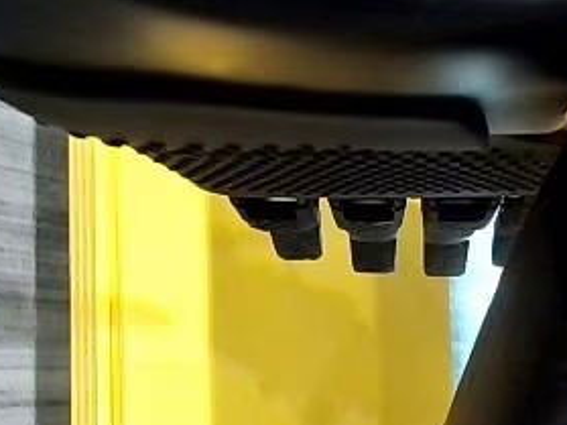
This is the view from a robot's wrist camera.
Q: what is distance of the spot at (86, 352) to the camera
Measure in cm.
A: approximately 52.7 cm
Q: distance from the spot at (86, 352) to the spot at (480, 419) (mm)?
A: approximately 491 mm
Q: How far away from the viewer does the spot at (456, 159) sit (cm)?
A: approximately 8.0 cm
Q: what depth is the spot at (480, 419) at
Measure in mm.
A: approximately 78 mm
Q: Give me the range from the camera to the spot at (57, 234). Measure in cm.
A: approximately 72.3 cm
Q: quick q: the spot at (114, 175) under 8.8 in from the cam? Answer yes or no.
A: no
